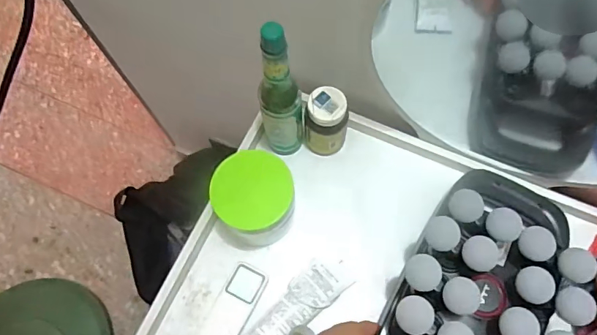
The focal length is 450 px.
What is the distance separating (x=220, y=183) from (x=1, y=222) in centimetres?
125.2

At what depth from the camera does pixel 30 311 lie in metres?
1.282

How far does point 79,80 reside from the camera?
63.59 inches

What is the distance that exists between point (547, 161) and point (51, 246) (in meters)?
1.354

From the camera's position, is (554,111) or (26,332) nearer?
(554,111)

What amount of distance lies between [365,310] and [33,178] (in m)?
1.318

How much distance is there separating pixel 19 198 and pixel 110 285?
43.4cm

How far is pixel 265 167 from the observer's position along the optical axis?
19.76 inches

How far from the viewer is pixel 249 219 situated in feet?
1.644

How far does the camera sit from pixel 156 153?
1.487 m

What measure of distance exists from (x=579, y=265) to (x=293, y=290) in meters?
0.309

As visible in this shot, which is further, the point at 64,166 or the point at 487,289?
the point at 64,166

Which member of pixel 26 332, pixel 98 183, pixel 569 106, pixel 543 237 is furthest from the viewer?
pixel 98 183

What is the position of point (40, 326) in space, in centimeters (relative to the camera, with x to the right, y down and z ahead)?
(-68.1, 42.2, 126.1)

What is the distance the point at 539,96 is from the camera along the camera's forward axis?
550 millimetres

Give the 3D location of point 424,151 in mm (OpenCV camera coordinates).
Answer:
(168, -21, 582)

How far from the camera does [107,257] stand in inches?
54.19

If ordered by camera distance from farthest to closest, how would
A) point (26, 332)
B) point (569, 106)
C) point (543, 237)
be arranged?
point (26, 332), point (569, 106), point (543, 237)

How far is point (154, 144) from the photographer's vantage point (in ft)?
4.957

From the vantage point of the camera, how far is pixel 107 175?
148.5 centimetres

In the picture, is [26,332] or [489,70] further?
[26,332]

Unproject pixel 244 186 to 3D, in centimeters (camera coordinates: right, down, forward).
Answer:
(-5.8, 2.1, 50.0)

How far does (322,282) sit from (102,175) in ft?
3.787
